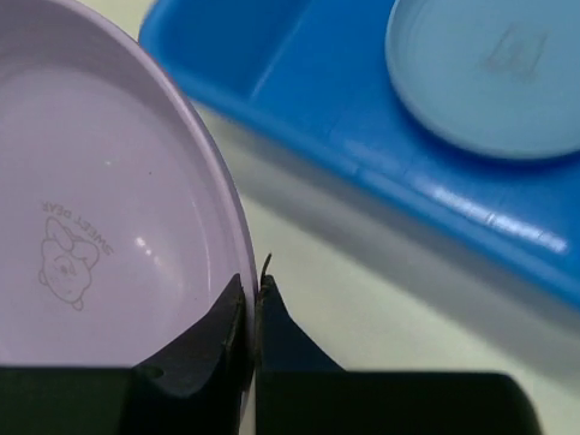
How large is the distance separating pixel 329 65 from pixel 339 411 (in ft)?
1.404

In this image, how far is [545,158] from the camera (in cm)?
35.0

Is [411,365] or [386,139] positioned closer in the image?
[411,365]

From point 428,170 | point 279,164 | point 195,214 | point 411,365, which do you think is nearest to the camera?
point 195,214

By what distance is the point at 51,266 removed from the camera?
0.622 feet

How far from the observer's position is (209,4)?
14.49 inches

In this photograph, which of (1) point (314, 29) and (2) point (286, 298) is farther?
(1) point (314, 29)

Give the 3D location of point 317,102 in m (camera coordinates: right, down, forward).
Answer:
(0.024, -0.102, 0.423)

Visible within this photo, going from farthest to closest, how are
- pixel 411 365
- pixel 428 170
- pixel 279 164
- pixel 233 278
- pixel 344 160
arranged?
pixel 279 164 → pixel 428 170 → pixel 411 365 → pixel 344 160 → pixel 233 278

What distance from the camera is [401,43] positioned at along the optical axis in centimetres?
39.6

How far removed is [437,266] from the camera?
368 millimetres

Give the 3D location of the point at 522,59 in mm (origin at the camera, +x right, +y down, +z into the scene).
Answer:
(183, -124, 377)

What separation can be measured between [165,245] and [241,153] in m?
0.274

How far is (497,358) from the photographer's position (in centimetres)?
34.1

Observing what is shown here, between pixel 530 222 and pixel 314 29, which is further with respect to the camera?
pixel 314 29

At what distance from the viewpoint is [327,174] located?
40.9cm

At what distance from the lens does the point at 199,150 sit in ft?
0.489

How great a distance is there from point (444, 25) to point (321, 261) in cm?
22.2

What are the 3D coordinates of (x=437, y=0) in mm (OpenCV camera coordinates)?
(125, -183, 406)

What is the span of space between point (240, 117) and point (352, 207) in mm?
138

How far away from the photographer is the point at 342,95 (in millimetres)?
420

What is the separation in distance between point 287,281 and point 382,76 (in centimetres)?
19.6

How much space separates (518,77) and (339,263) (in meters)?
0.202
